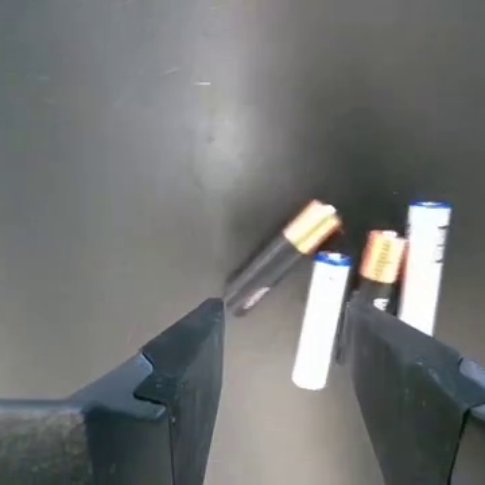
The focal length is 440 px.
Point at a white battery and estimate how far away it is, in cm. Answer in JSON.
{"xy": [330, 274], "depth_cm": 12.6}
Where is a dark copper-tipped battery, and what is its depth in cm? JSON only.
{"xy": [313, 227], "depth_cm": 12.4}
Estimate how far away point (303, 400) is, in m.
0.145
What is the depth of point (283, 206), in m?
0.130
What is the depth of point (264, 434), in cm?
15.0
